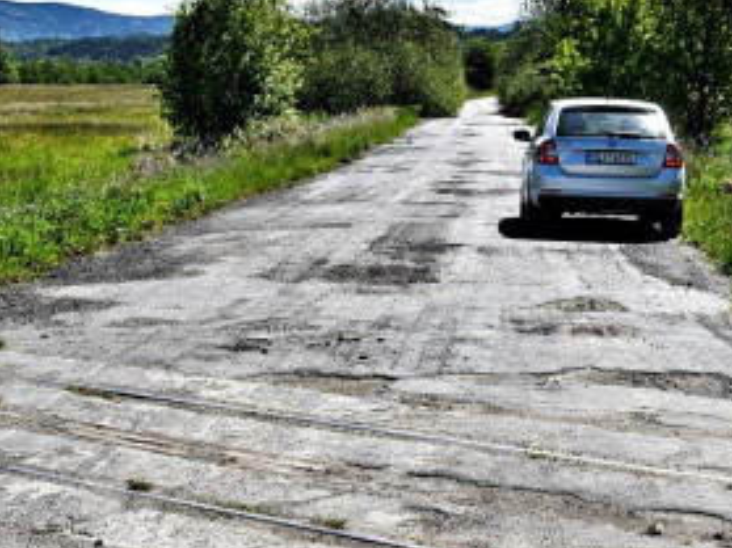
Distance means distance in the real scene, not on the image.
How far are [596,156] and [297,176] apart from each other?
35.7 feet

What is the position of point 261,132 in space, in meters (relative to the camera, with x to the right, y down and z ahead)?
(-2.46, -3.33, 28.09)

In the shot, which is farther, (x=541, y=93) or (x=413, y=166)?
(x=541, y=93)

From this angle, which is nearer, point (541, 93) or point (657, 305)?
point (657, 305)

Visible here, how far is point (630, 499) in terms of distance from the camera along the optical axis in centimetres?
557

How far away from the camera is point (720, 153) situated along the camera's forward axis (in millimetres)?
25634

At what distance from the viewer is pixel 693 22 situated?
28.3 meters

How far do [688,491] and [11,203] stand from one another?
1230cm

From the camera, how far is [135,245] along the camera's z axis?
1487 centimetres

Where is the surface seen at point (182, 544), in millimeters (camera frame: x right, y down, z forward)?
(-786, 1158, 5007)

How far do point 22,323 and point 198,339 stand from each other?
66.3 inches

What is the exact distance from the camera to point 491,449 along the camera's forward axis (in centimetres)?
638

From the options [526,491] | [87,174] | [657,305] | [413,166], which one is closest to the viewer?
[526,491]

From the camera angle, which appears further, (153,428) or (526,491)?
(153,428)

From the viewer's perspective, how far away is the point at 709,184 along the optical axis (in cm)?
1878

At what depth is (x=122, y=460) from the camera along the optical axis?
6166 mm

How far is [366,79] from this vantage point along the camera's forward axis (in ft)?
175

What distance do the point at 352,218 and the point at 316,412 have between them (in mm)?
10737

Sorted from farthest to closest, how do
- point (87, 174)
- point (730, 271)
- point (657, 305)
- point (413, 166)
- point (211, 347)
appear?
point (413, 166) → point (87, 174) → point (730, 271) → point (657, 305) → point (211, 347)

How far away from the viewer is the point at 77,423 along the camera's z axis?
6831 millimetres

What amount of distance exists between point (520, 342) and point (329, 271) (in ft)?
12.9

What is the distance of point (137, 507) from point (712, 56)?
25.4m

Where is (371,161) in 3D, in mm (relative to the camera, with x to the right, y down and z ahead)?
(150, -2960, 31242)
